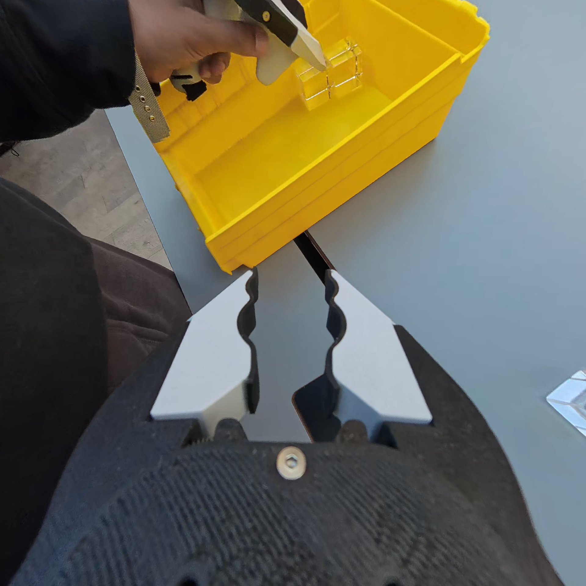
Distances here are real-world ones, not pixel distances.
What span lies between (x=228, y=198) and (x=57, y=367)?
26.1 cm

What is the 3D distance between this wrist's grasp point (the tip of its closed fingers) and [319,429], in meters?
0.17

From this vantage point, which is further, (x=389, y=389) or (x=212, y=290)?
(x=212, y=290)

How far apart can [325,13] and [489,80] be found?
0.679 feet

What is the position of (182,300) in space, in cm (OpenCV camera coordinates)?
(-14.4, 1.0, 32.0)

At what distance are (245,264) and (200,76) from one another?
192 millimetres

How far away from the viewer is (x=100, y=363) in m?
0.19

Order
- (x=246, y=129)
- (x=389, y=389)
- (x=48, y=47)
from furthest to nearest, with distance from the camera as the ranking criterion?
(x=246, y=129)
(x=48, y=47)
(x=389, y=389)

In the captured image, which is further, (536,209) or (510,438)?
(536,209)

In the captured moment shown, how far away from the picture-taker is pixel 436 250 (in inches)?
10.01

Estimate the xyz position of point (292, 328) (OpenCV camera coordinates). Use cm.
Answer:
(0.0, 3.9, 27.4)

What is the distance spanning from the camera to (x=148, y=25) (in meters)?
0.20

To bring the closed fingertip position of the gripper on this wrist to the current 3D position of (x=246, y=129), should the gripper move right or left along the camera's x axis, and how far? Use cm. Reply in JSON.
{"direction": "left", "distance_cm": 6.7}

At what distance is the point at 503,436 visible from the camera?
0.20 m

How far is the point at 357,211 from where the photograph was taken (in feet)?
0.94

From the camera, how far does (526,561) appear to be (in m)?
0.04

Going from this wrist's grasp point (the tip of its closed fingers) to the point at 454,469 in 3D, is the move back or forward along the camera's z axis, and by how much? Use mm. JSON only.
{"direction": "back", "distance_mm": 100}

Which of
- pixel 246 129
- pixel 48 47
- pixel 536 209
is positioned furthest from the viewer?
pixel 246 129

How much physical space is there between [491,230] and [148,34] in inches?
14.04

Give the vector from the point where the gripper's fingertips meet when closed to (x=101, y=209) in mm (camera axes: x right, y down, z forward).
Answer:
(-1258, -534, 1462)

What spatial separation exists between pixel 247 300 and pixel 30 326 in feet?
0.51

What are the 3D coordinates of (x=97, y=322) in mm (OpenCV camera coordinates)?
(-154, 23, 194)

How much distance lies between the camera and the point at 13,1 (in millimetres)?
174

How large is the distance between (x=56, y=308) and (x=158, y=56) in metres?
0.23

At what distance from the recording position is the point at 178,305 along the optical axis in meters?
0.31

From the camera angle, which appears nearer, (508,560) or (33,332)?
(508,560)

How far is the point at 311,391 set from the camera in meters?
0.25
